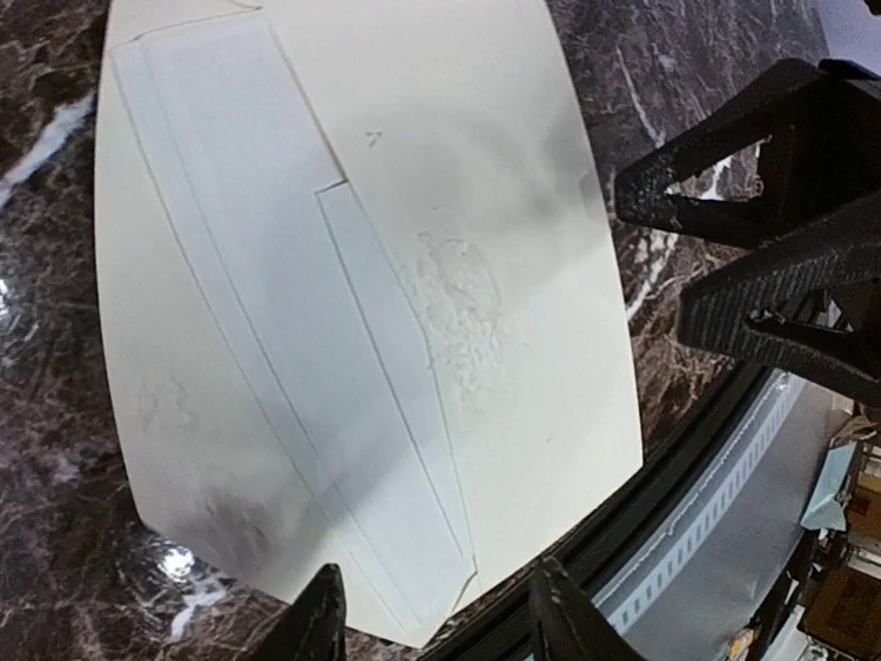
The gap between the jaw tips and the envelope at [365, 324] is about 2.6in.
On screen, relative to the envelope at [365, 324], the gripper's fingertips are lower.
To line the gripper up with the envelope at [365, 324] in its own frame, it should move 0.8in to the left and 1.5in up.
